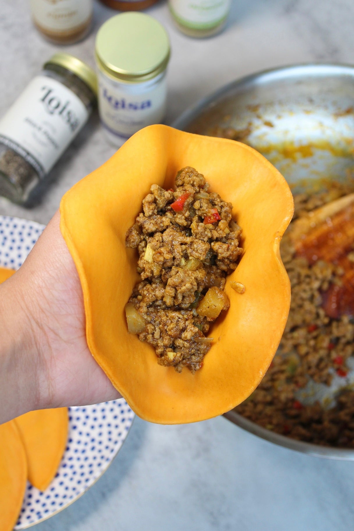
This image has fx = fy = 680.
Operator: Width of the diced potato cube at (213, 304) please.
Robot: 0.4in
Operator: Width of the white jar label at (130, 105) please.
Options: 0.4in | 0.8in | 3.5in | 1.7in
Robot: 1.7in
Operator: Width of the green jar lid at (132, 47) please.
Options: 1.7in | 2.9in
Robot: 1.7in
Operator: Width of the spice jar at (131, 74) please.
Options: 2.5in | 0.6in | 1.6in | 1.0in
Robot: 1.6in
Operator: Width of the ground beef filling at (181, 268) please.
Options: 3.0in | 0.6in | 1.7in | 1.0in
Robot: 1.7in
Operator: How far does the ground beef filling at (181, 268) extend at its longest?
Options: 6.3in | 2.2in | 3.8in
Robot: 3.8in
